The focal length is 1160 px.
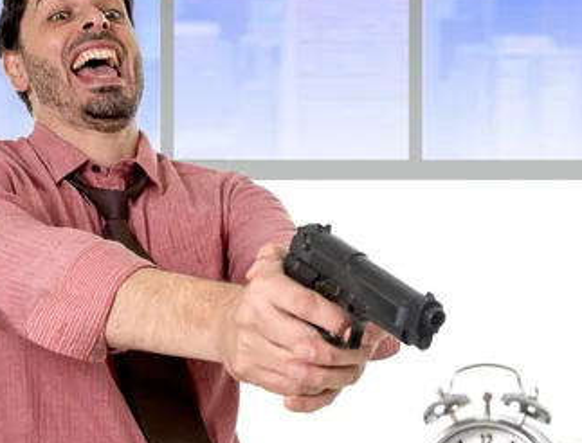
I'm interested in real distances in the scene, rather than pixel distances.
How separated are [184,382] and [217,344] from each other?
485mm

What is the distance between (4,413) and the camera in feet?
6.06

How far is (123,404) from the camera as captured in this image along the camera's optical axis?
1856mm

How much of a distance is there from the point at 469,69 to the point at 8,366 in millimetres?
2967

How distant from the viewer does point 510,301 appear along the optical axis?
13.4ft

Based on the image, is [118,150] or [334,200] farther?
[334,200]

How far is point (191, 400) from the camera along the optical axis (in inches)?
75.5

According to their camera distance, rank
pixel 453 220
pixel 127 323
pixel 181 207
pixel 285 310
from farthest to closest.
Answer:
pixel 453 220, pixel 181 207, pixel 127 323, pixel 285 310

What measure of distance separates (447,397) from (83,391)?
3.30 ft

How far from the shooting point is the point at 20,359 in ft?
6.12

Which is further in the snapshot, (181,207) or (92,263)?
(181,207)

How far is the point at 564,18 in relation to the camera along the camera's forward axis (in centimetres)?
448

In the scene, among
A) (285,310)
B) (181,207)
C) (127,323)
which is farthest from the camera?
(181,207)

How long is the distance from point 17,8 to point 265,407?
79.5 inches

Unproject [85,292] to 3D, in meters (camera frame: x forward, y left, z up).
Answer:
(1.53, 0.27, -0.09)

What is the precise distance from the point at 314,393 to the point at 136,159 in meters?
0.90

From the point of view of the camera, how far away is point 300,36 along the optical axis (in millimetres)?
4517

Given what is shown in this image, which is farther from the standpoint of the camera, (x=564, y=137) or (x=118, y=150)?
(x=564, y=137)

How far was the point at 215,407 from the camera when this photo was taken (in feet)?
6.69

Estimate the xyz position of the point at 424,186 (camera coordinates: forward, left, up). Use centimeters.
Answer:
(414, -48, 13)

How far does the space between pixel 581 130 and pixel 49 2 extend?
8.43 feet

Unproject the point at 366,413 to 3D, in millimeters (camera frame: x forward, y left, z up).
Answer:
(4057, -265, -672)

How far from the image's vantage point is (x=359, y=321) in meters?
1.22
